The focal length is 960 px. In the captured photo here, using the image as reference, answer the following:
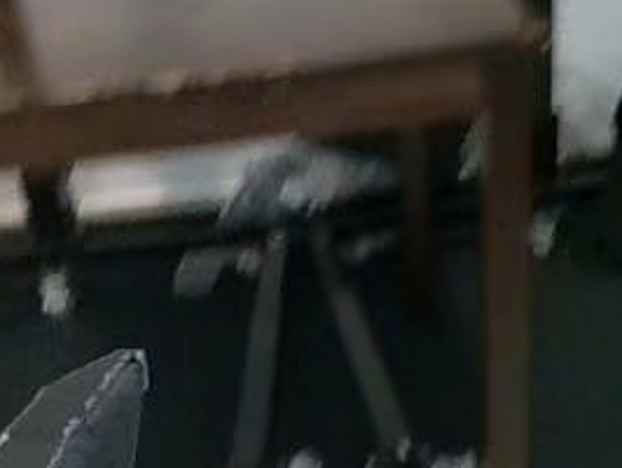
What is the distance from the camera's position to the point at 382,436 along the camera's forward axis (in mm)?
1128

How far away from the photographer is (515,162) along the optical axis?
0.816 m

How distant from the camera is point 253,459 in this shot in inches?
45.57

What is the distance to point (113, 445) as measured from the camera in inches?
3.90

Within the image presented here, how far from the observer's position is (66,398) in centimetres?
9.6
